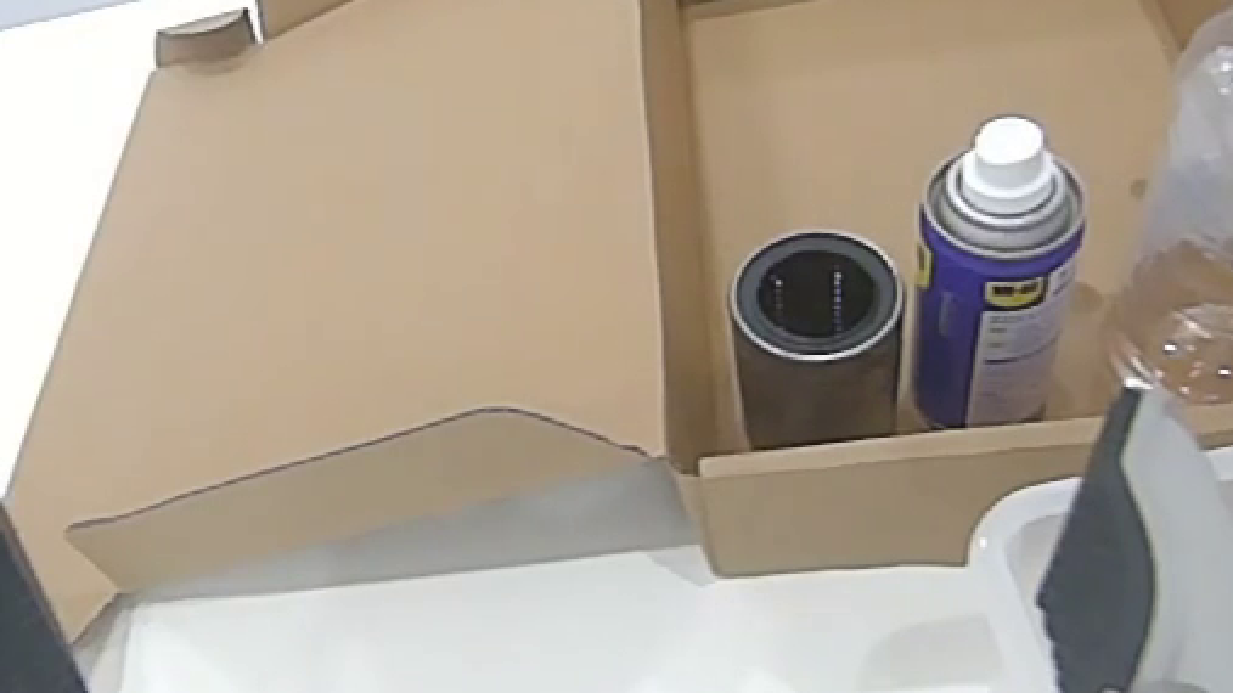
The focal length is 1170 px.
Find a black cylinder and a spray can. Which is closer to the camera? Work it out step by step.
Black cylinder: pixel (815, 305), depth ≈ 36.6 cm
Spray can: pixel (998, 224), depth ≈ 31.1 cm
Depths: 31.1 < 36.6
Closer: spray can
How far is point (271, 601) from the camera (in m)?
0.404
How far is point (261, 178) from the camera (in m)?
0.511
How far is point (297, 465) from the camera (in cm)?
32.5
